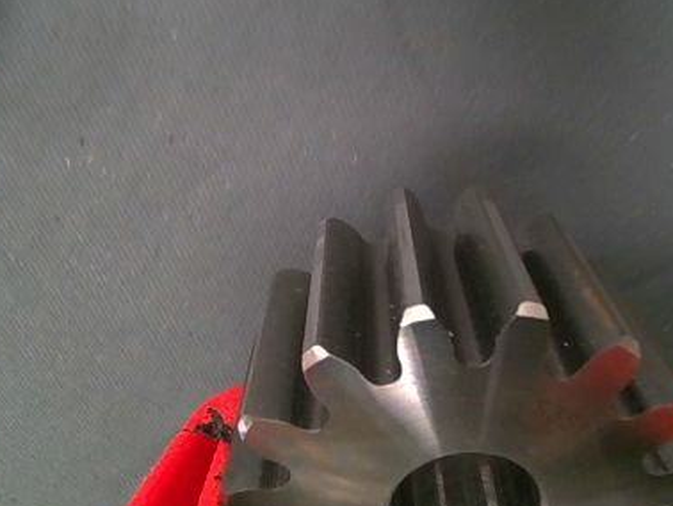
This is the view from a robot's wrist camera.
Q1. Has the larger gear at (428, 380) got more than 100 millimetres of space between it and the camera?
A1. No.

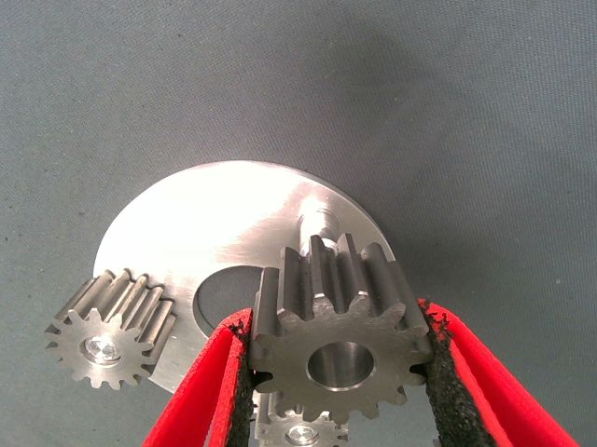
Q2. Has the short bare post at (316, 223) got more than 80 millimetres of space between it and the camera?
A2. Yes.

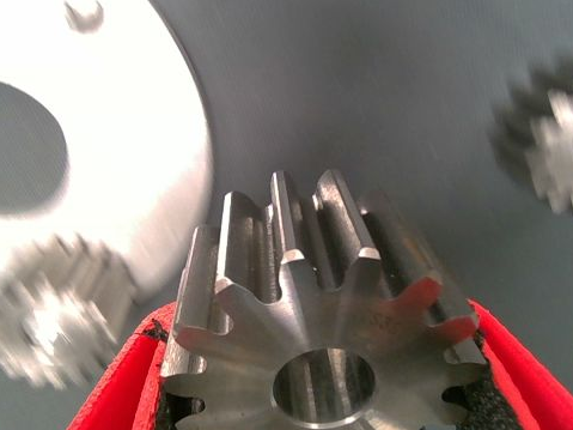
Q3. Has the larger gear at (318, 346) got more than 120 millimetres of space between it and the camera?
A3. No.

